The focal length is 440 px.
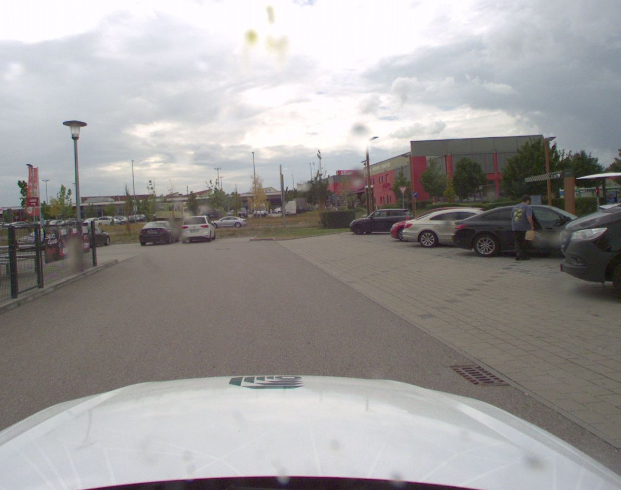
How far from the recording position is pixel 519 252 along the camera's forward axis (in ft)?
40.4

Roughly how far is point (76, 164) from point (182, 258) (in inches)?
191

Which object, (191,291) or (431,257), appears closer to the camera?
(191,291)

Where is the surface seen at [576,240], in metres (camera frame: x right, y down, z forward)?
(4.11, -0.09, 7.48)

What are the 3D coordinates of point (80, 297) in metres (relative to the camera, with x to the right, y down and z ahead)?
(-4.35, 0.98, 7.99)

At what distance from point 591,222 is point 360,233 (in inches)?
768

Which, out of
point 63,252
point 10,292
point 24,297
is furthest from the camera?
point 63,252

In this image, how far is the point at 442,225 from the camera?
16.7 meters

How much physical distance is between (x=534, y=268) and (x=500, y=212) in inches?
125

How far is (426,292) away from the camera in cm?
822

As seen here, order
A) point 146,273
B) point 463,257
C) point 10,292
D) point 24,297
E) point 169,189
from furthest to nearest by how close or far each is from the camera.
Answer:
point 169,189 > point 463,257 > point 146,273 > point 10,292 > point 24,297

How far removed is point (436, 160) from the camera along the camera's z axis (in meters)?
68.7

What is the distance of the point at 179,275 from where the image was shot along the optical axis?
10.7 m

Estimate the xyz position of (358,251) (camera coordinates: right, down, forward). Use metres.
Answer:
(1.63, 0.21, 16.20)

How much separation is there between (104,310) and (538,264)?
974 centimetres

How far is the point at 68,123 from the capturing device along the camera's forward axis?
37.6ft

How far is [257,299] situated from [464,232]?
325 inches

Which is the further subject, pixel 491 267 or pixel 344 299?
pixel 491 267

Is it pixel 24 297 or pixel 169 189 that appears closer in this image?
pixel 24 297

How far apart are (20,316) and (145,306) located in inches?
73.5

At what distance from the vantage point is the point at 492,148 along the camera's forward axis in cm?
7772

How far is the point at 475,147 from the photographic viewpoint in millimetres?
77383

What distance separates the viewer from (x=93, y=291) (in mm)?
8493
